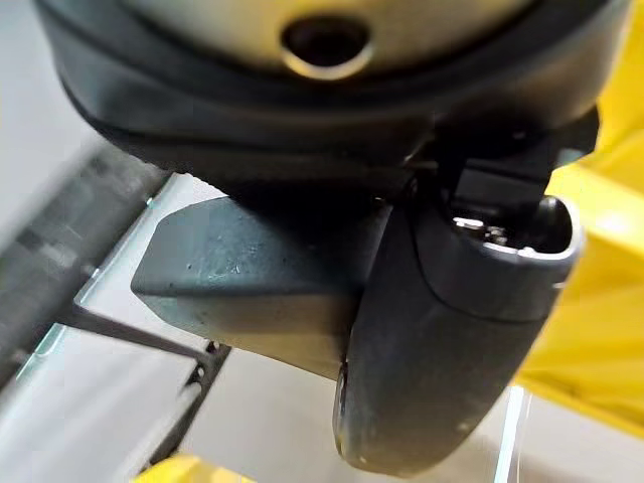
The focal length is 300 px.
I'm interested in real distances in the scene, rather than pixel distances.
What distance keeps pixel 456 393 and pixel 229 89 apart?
76 mm

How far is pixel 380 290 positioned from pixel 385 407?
3.1 cm

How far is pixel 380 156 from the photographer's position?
0.183ft

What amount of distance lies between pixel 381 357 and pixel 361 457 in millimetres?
44

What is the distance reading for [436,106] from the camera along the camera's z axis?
48 millimetres

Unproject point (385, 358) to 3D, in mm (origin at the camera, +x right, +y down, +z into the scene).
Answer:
(12, 25, 72)

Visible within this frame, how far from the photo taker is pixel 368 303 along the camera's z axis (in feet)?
0.247

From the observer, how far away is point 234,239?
9.2 centimetres

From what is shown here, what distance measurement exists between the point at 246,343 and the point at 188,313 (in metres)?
0.022

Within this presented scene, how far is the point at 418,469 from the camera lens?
3.67 inches

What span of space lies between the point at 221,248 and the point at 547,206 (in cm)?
8.3

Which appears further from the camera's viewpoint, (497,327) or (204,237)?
(204,237)

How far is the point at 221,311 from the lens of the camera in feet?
0.304

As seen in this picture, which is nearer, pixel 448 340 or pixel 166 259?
pixel 448 340

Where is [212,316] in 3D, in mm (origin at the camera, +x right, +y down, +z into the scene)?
(-39, 20, 96)

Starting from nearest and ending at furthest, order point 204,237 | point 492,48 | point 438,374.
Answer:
1. point 492,48
2. point 438,374
3. point 204,237

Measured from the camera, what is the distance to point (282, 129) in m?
0.053

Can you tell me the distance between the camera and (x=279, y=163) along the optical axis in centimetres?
6.0

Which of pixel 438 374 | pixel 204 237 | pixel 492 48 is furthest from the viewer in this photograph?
pixel 204 237

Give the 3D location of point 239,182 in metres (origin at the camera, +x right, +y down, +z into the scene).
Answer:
(-0.024, -0.017, 0.075)

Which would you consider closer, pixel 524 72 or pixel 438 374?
pixel 524 72

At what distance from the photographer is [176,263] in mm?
99

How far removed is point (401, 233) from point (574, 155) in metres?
0.033
